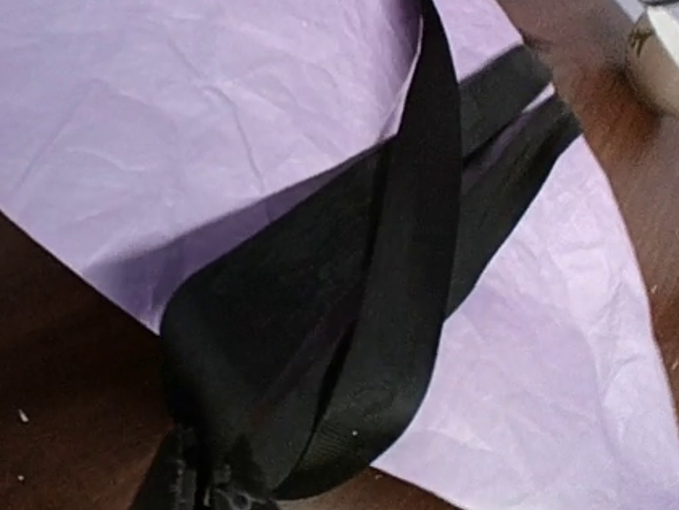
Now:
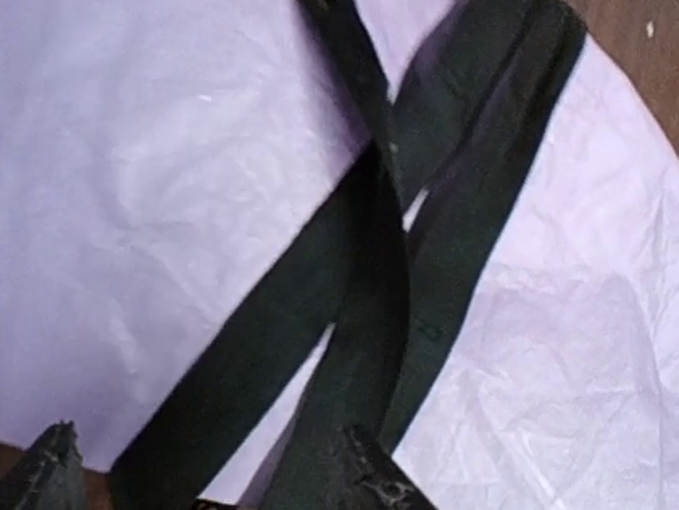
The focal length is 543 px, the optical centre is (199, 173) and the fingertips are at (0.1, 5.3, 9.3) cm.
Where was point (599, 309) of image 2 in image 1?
[566, 346]
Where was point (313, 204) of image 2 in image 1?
[361, 146]
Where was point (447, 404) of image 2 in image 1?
[452, 356]
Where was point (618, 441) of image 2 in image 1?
[587, 459]
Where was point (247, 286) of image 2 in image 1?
[301, 175]
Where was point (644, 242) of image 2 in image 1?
[602, 313]
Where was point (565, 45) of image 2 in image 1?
[564, 133]
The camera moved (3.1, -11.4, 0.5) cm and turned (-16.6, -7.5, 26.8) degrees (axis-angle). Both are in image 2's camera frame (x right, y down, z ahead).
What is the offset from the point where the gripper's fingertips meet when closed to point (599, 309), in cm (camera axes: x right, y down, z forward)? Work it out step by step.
Match in image 1: (566, 346)
Lens distortion: too large to triangulate
Depth by eye ≈ 15.3 cm
Right of the camera ≈ 14.2 cm
Down from the camera ≈ 4.8 cm
From the fingertips = (right, down, depth) − fingertips = (14.2, 4.8, 15.3) − (0.1, 5.3, 9.3) = (14.1, -0.5, 6.0) cm
Between the fingers? no
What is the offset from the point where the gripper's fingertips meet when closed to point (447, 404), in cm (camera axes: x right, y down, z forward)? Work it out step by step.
Match in image 1: (452, 356)
Lens distortion: too large to triangulate
Depth by eye ≈ 14.5 cm
Right of the camera ≈ 7.7 cm
Down from the camera ≈ 7.1 cm
From the fingertips = (right, down, depth) − fingertips = (7.7, 7.1, 14.5) − (0.1, 5.3, 9.3) = (7.6, 1.8, 5.2) cm
Between the fingers? no
